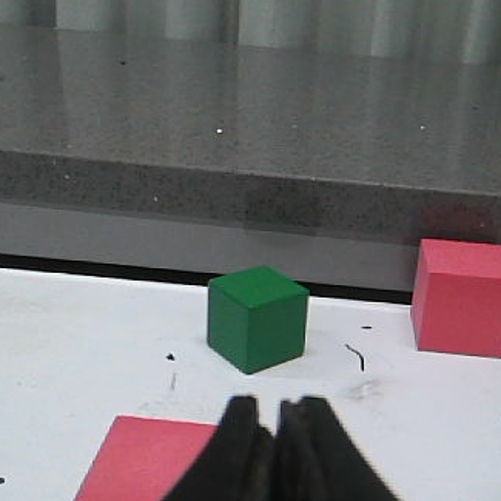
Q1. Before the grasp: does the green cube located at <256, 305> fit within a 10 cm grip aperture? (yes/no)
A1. Yes.

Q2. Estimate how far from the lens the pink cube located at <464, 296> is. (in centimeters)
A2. 50.8 cm.

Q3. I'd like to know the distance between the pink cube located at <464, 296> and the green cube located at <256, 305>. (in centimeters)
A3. 14.4 cm.

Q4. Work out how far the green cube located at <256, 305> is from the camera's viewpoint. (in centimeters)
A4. 46.9 cm.

